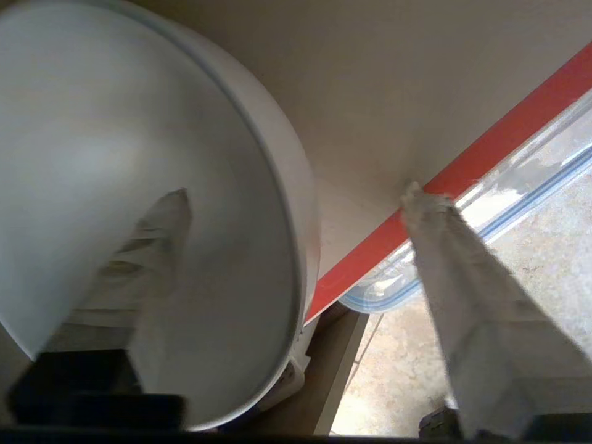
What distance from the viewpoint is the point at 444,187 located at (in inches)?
4.91

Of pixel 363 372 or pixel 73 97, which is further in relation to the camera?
pixel 363 372

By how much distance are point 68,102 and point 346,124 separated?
0.266ft

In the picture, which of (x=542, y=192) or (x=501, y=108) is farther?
(x=542, y=192)

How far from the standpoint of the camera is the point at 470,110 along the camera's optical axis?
0.11 meters

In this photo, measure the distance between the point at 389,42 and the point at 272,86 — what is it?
0.117 ft

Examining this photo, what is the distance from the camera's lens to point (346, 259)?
144mm

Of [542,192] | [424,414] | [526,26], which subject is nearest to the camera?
[526,26]

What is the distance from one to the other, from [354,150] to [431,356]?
2.136 ft

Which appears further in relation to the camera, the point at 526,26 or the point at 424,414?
the point at 424,414

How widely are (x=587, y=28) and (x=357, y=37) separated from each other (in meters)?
0.06

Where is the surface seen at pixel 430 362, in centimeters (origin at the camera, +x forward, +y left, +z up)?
(68.5, -22.7, -23.9)

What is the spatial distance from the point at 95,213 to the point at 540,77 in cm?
13.7

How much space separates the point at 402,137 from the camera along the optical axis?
119 mm

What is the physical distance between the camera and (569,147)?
274mm

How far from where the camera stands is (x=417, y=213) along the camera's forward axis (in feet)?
0.39

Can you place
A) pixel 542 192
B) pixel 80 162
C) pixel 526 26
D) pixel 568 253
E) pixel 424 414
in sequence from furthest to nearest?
pixel 424 414, pixel 568 253, pixel 542 192, pixel 80 162, pixel 526 26

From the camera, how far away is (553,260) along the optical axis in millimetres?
574

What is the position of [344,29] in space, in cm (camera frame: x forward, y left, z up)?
(11.1, -1.3, 5.3)

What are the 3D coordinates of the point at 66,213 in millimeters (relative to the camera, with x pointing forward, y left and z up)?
(124, 75, 3)

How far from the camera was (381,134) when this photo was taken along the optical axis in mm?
119

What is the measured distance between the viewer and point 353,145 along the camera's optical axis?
12.3cm

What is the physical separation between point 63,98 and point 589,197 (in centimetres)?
62.2
